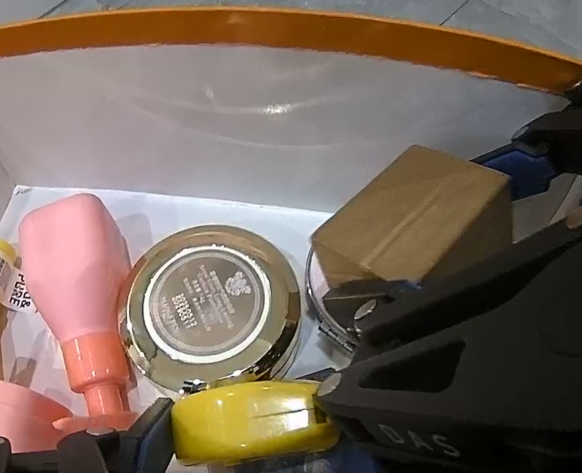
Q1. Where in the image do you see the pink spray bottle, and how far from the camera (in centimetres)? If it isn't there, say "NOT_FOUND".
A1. (76, 259), 18.8 cm

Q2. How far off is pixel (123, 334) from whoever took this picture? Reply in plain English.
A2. I'd say 18.8 cm.

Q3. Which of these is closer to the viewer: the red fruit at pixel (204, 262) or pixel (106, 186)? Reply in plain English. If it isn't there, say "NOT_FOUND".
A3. NOT_FOUND

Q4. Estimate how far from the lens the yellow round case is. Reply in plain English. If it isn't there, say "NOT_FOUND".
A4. The camera is 12.0 cm from the yellow round case.

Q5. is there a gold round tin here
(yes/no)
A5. Yes

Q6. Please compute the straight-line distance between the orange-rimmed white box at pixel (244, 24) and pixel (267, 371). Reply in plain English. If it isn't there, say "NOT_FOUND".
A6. That's roughly 12.6 cm.

